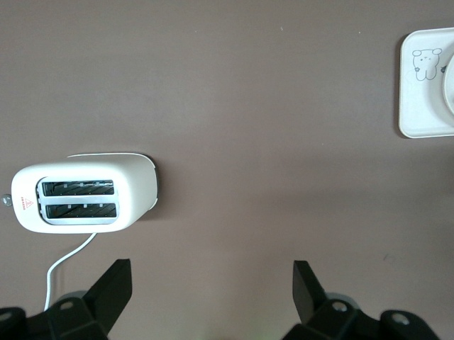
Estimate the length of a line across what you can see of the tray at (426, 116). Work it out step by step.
True span: about 22.1 cm
Edges: (426, 30), (426, 137)
Span in pixels = 137 - 30 = 107 px
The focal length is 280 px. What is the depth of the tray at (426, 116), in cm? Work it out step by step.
Distance = focal length * true span / span in pixels = 280 * 22.1 / 107 = 57.8 cm
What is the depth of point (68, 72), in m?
0.60
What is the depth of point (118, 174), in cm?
47.6
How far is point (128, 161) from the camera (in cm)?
54.5
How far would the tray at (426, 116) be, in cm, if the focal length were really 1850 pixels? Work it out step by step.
Distance = focal length * true span / span in pixels = 1850 * 22.1 / 107 = 382.1 cm
